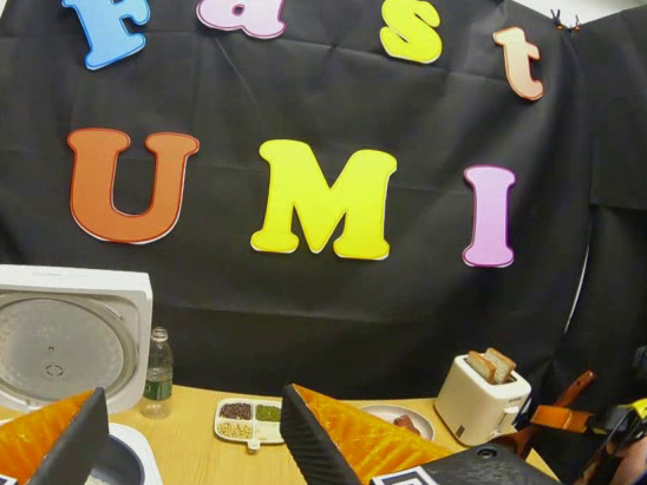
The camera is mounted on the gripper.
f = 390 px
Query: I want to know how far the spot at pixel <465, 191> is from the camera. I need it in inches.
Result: 35.2 inches
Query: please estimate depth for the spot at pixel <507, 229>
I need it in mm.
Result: 895 millimetres
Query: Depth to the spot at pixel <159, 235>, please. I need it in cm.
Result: 79.4 centimetres
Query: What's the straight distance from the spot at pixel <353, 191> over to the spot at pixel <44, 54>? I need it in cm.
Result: 86.8 centimetres
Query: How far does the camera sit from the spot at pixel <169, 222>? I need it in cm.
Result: 79.5 centimetres
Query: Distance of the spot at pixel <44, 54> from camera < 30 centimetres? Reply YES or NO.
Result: NO
